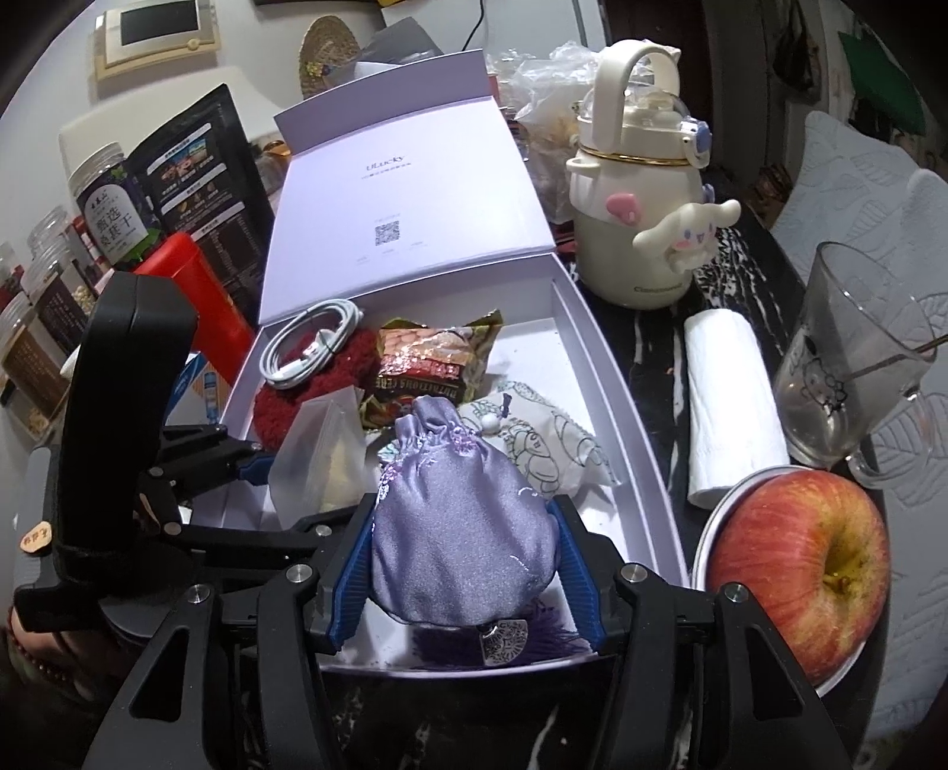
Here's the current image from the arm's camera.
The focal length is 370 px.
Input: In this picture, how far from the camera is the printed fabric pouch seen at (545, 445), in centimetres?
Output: Depth: 14.6 centimetres.
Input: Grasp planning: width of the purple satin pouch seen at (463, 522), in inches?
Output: It's about 2.1 inches across.
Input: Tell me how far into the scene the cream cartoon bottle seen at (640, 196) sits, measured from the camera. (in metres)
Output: 0.169 metres from the camera.
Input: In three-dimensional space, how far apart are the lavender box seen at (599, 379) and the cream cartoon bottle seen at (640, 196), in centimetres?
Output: I get 11.4 centimetres.
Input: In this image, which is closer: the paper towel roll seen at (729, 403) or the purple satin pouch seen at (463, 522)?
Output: The purple satin pouch, by the look of it.
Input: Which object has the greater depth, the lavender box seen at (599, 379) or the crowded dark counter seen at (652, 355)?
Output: The crowded dark counter lies farther out.
